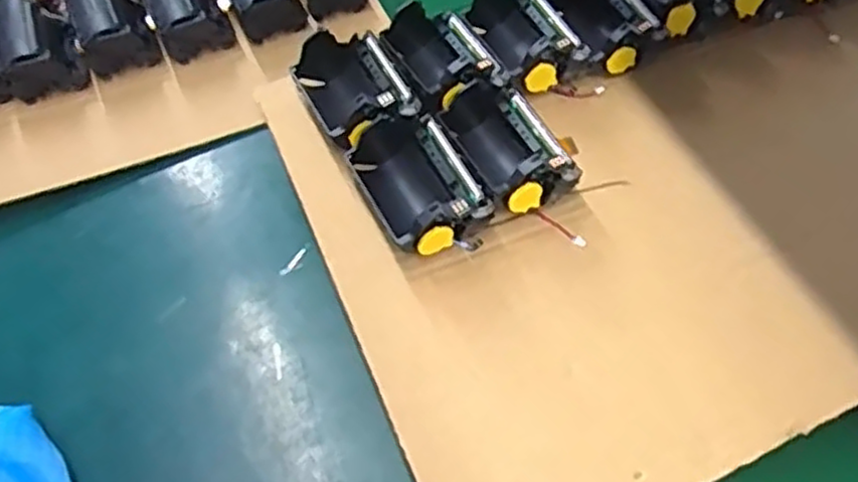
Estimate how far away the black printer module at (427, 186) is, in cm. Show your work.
Opposite edges: (372, 124), (455, 244)
True size: about 7.7 cm
Size in the image = sqrt((455 - 372)^2 + (244 - 124)^2) = 146 px
Focal length: about 740 px
Depth = focal length * true size / size in the image = 740 * 7.7 / 146 = 39.0 cm
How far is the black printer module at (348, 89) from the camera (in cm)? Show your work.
Opposite edges: (320, 29), (373, 122)
True size: about 6.2 cm
Size in the image = sqrt((373 - 320)^2 + (122 - 29)^2) = 107 px
Depth = focal length * true size / size in the image = 740 * 6.2 / 107 = 42.9 cm
